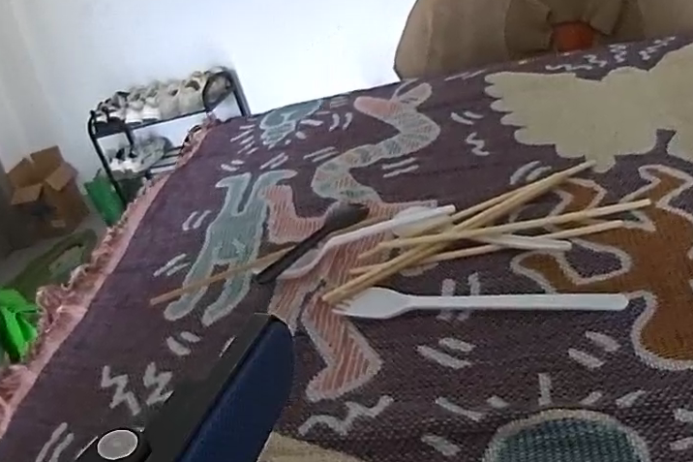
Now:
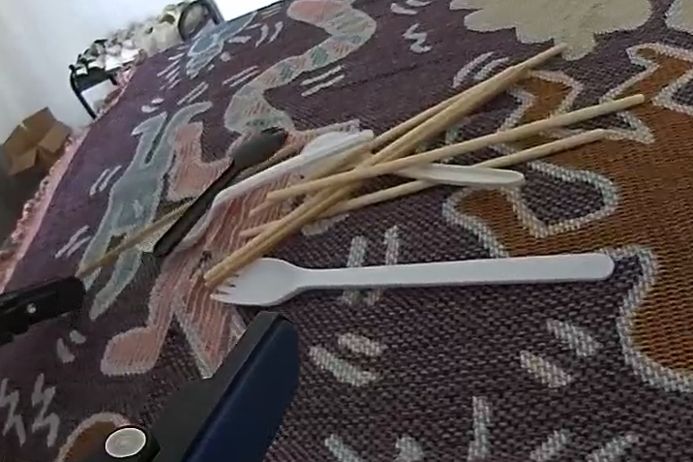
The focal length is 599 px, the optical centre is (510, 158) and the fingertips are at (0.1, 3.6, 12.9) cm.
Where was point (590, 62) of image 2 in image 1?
[612, 175]
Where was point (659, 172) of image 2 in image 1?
[658, 249]
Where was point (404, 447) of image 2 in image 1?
[493, 402]
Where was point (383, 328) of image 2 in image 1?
[473, 335]
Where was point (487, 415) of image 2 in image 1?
[548, 383]
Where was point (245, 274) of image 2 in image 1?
[359, 298]
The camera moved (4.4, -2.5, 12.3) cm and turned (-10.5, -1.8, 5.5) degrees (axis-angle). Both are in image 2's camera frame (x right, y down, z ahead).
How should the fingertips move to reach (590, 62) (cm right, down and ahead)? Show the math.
Match in image 1: (612, 175)
Lens distortion: small
Corrected for the turn = (612, 175) rotated by (10.5, 1.8, -5.5) degrees = (629, 53)
Disparity in x = 629 - 590 = 39 px
Pixels from centre = 629 - 510 = 119 px
Depth = (focal length * move right - pixels from centre * move ahead) / disparity = (599 * 4.4 - 119 * 12.3) / 39 = (2635.6 - 1463.7) / 39 = 1171.9 / 39 = 30.0 cm
Right of the camera ≈ 4.2 cm
Down from the camera ≈ -4.9 cm
Offset = (right, down, depth) - fingertips = (4.2, -4.9, 30.0) - (0.1, 3.6, 12.9) = (4.1, -8.5, 17.1) cm
Between the fingers? no
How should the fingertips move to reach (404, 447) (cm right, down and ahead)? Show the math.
Match in image 1: (493, 402)
Lens distortion: large, but it mostly cancels out here
Corrected for the turn = (493, 402) rotated by (10.5, 1.8, -5.5) degrees = (529, 281)
Disparity in y = 281 - 447 = -166 px
Pixels from centre = 281 - 158 = 123 px
Depth = (focal length * move down - pixels from centre * move ahead) / disparity = (599 * (-2.5) - 123 * 12.3) / (-166) = (-1497.5 - 1512.9) / (-166) = -3010.4 / (-166) = 18.1 cm
Right of the camera ≈ -3.5 cm
Down from the camera ≈ 9.7 cm
Offset = (right, down, depth) - fingertips = (-3.5, 9.7, 18.1) - (0.1, 3.6, 12.9) = (-3.6, 6.1, 5.2) cm
Between the fingers? no
